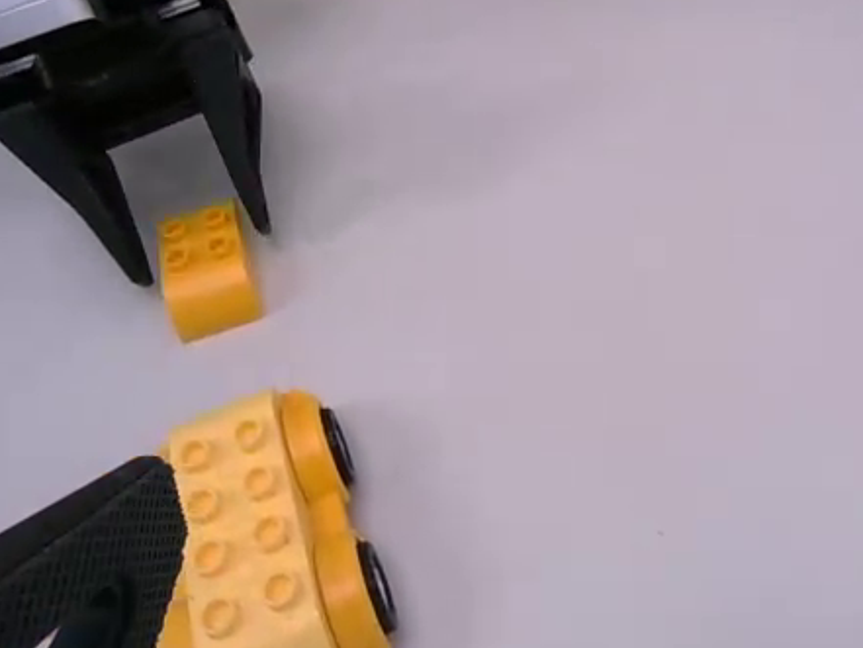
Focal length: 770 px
The physical width of the block at (212, 294) comes out to 3cm.
The z-distance from the camera to the block at (212, 294) is 29cm.
